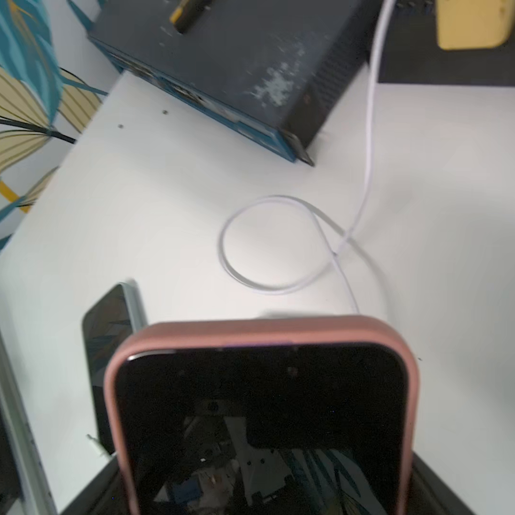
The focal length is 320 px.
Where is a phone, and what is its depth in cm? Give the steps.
Pixel: (264, 414)
Edge pixels: (115, 444), (411, 444)
Size in the image = 411 - 115 = 296 px
Real size ≈ 7.1 cm
Depth = focal length * real size / size in the image = 320 * 7.1 / 296 = 7.7 cm
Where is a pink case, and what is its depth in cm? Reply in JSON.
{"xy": [325, 329], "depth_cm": 7.2}
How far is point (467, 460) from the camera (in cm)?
18.1
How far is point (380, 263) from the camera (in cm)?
23.5
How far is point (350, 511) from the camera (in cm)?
8.1
